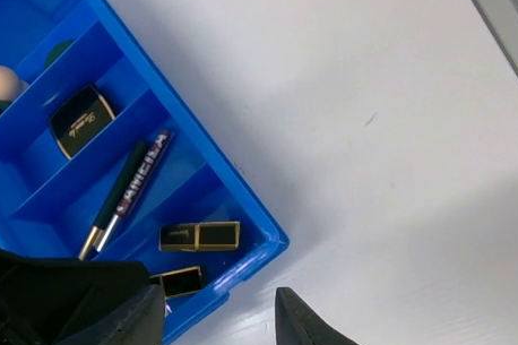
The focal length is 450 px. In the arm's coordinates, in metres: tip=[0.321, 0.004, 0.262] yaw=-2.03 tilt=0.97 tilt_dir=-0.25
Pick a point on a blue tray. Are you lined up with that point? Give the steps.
Blue tray: at (35, 200)
Spot straight below the gripper: (313, 280)
Offset right in the image ~ -0.237 m
Offset up in the image ~ 0.070 m
Image right, in the arm's axes = (cos(yaw), sin(yaw)) = (cos(-2.03), sin(-2.03)) = (-0.443, -0.896)
Image up, in the arm's axes = (-sin(yaw), cos(yaw)) = (0.896, -0.443)
Move = offset right * image right + offset up * image up = -0.237 * (-0.443, -0.896) + 0.070 * (0.896, -0.443) = (0.168, 0.181) m
Goal = tip + move = (0.321, 0.004) + (0.168, 0.181) = (0.489, 0.185) m
Length of the move = sqrt(0.168**2 + 0.181**2) = 0.247 m
Lined up (within 0.02 m)? 0.247 >= 0.02, so no
